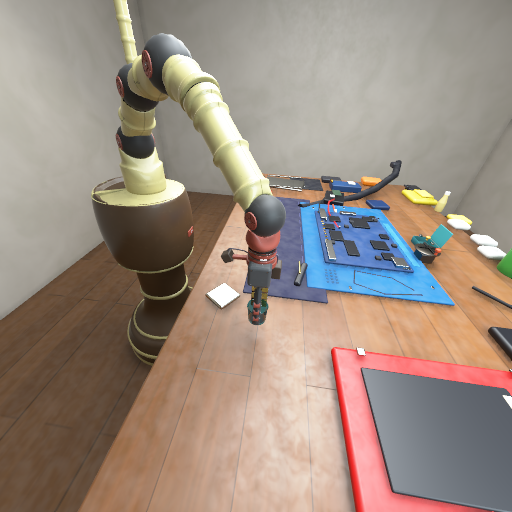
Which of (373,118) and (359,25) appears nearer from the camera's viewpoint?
(359,25)

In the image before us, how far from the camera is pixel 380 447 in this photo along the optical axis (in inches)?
17.01

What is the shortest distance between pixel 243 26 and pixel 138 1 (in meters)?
1.185

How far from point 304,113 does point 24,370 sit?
3521mm

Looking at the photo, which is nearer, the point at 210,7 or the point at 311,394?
the point at 311,394

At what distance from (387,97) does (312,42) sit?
3.512ft

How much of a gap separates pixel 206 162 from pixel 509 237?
3.874m

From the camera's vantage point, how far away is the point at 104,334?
4.874 ft

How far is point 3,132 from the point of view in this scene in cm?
143.3

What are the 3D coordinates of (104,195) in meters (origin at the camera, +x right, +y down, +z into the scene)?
(-0.600, -0.239, 0.884)

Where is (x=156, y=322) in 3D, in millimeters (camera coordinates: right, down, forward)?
(-564, 377, 1268)

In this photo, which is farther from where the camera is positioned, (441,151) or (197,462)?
(441,151)

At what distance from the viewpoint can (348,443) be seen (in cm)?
44.5

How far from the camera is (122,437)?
45.3 centimetres

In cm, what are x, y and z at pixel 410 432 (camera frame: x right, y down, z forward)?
(31.2, 35.6, 45.1)

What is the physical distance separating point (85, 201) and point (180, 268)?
63.48 inches

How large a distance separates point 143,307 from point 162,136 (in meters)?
2.873

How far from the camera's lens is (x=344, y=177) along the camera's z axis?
3.240 m

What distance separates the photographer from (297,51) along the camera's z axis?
2529 mm

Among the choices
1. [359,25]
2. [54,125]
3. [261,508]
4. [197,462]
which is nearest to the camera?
[261,508]

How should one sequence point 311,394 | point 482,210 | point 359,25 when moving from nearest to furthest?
1. point 311,394
2. point 359,25
3. point 482,210

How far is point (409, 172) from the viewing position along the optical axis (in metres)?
3.095

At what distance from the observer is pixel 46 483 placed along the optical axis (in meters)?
0.922
